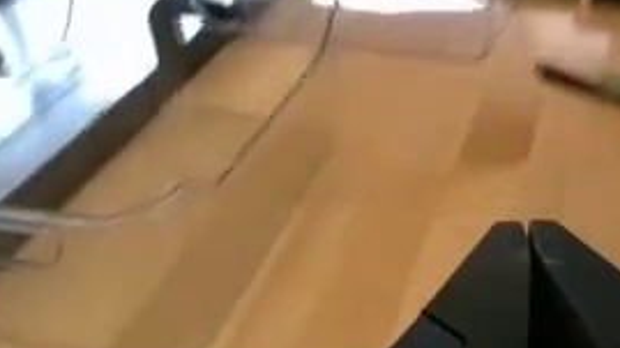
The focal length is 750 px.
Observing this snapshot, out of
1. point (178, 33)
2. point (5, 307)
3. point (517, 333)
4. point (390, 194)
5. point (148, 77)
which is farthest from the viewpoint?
point (178, 33)

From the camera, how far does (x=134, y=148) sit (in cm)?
57.2

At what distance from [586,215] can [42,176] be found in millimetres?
357

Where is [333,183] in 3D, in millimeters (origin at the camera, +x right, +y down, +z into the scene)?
(17, 6, 511)

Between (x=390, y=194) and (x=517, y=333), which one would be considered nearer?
(x=517, y=333)

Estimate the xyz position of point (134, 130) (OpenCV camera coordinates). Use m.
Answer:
(-0.126, -0.034, 0.592)

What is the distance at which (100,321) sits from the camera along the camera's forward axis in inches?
17.20

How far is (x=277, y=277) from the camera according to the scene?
44.5cm

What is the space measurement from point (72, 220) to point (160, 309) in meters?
0.11

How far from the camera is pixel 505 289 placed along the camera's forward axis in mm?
79

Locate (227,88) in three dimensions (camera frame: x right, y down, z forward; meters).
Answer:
(-0.064, -0.070, 0.630)

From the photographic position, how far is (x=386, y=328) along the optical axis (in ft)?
1.31

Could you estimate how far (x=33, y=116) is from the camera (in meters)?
0.61

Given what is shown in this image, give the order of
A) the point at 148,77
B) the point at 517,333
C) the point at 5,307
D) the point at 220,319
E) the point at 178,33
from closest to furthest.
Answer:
the point at 517,333
the point at 220,319
the point at 5,307
the point at 148,77
the point at 178,33

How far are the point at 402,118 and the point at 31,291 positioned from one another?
0.27 meters

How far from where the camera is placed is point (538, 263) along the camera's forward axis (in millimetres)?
86

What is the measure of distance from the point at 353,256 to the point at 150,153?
0.628 ft

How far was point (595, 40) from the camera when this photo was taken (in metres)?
0.63

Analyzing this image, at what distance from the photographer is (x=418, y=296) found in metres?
0.42

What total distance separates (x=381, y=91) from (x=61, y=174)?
0.779ft

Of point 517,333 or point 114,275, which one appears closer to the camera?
point 517,333

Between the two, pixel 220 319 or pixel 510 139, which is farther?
pixel 510 139

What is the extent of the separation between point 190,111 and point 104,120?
62 millimetres
